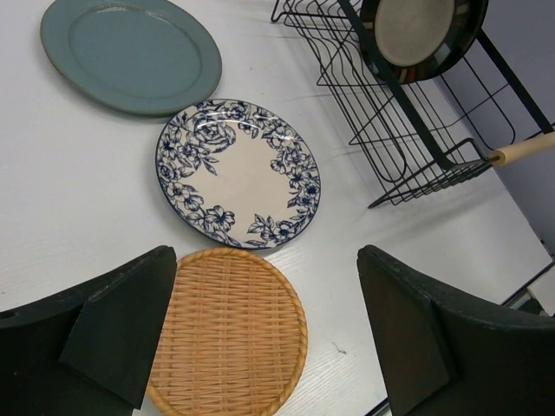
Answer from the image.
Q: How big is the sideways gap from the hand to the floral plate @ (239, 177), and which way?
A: Left by 1.8 inches.
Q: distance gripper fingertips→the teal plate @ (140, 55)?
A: 16.5 inches.
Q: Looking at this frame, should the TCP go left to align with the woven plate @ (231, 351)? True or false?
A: True.
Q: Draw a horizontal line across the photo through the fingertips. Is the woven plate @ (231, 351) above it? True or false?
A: False.
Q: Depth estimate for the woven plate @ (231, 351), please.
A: 13.5 inches.
